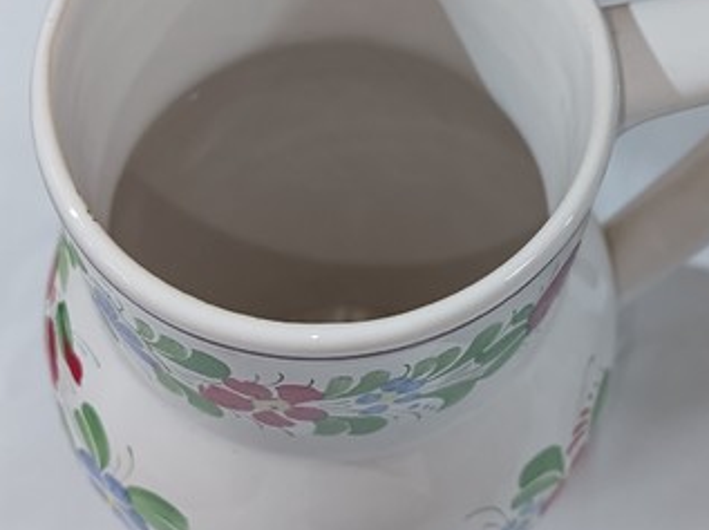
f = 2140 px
Q1. How far is the point at column 464, row 130 away from the jug rim at column 354, row 329? Roughly is fine. Tell me briefly.
A1. 118 millimetres or so.

Q2. For this image, determine the depth of the jug rim. Roughly is fine. Tell me briefly.
A2. Close to 371 millimetres.

Q3. How far is the point at column 25, row 358 from where the picture was taken? Roughly is fine. Tell me briefly.
A3. 533 millimetres from the camera.

Q4. In this image, is the point at column 707, row 280 over 940 millimetres away from the camera? (Y/N)
A4. N

Q5. depth from camera for the point at column 464, row 130
Roughly is fine. Tell me briefly.
A5. Its depth is about 480 millimetres.

Q6. Judging from the image, how far is the point at column 707, row 280 from the point at column 25, row 358? Roughly is fine. Tell me briefly.
A6. It comes to 173 millimetres.

